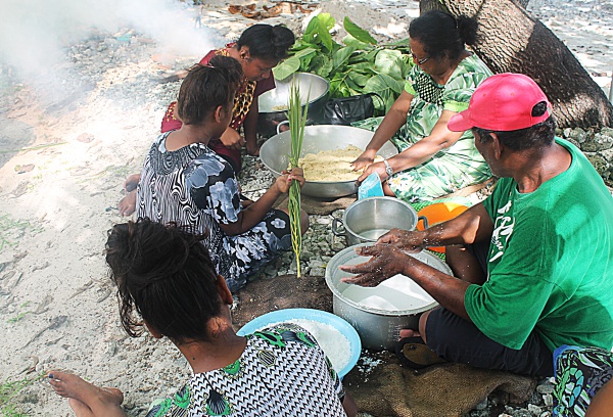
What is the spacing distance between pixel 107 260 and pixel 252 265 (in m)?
1.47

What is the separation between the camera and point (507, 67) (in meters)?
4.43

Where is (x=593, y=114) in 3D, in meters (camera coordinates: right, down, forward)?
(2.40, -0.78, 4.36)

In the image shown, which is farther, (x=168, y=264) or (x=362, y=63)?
(x=362, y=63)

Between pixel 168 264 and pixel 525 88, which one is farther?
pixel 525 88

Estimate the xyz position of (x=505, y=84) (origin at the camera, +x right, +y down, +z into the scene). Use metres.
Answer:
(0.71, -0.44, 1.87)

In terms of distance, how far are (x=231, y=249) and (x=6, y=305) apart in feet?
4.34

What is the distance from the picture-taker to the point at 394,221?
3.19 meters

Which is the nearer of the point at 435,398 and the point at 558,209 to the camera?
the point at 558,209

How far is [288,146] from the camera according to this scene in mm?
3855

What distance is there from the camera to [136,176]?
3.86 metres

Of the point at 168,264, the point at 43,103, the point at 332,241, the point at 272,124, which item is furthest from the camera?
the point at 43,103

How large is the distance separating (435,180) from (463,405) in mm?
1669

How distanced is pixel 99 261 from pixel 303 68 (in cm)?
267

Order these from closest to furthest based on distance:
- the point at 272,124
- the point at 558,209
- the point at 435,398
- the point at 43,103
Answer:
the point at 558,209, the point at 435,398, the point at 272,124, the point at 43,103

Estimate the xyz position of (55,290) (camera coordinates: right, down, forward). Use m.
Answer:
(-1.45, 0.48, 3.02)

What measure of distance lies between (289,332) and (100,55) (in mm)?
5777

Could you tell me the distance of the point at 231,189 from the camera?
8.18ft

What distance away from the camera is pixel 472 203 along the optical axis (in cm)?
342

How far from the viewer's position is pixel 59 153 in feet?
14.6

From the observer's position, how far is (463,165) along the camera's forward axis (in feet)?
11.5

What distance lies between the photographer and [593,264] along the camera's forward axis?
1.79 meters

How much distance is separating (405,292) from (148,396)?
4.37ft
